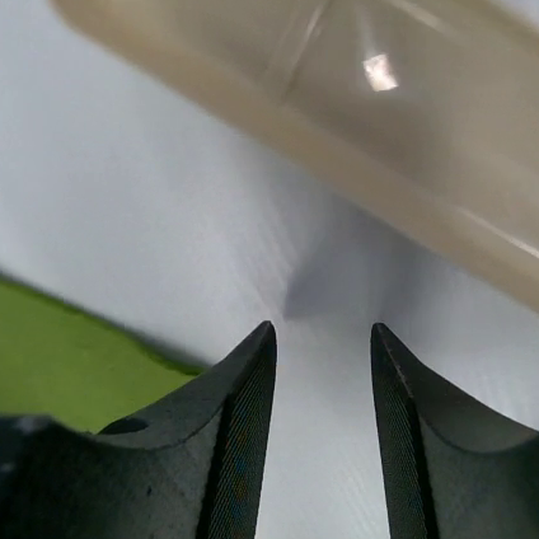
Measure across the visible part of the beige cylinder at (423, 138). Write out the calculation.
True size ≈ 5.6 cm
Endpoints: (376, 215), (505, 9)
Size in pixels = √((505 − 376)² + (215 − 9)²) = 243 px
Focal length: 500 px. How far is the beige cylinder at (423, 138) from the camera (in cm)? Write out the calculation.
Distance from the camera = focal length × true size / size in pixels = 500 × 5.6 / 243 = 11.5 cm
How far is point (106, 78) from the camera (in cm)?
13.7
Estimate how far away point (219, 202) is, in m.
0.145
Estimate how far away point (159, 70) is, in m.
0.132
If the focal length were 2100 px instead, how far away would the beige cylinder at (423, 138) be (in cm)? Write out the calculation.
Distance from the camera = focal length × true size / size in pixels = 2100 × 5.6 / 243 = 48.4 cm
